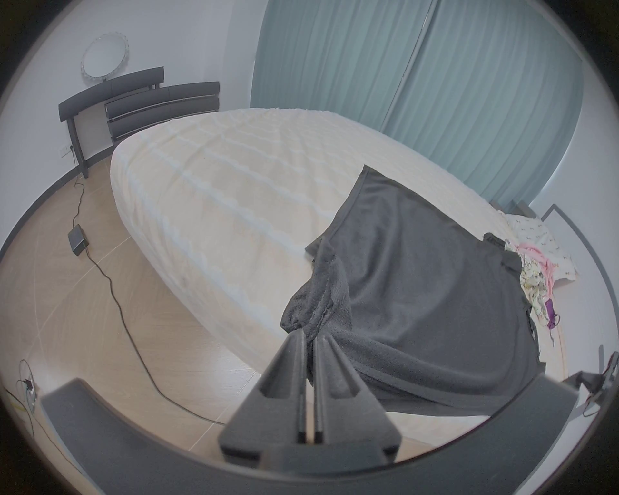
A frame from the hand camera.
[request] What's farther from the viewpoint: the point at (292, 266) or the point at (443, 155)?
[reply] the point at (443, 155)
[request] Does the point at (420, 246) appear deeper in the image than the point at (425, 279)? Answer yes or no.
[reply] yes
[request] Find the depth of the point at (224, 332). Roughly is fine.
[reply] 0.19 m
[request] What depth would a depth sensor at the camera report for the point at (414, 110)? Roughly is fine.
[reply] 1.02 m
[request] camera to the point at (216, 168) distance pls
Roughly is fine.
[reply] 0.24 m
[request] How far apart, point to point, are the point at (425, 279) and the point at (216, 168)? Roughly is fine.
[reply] 0.35 m
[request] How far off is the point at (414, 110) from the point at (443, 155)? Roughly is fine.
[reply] 0.47 m
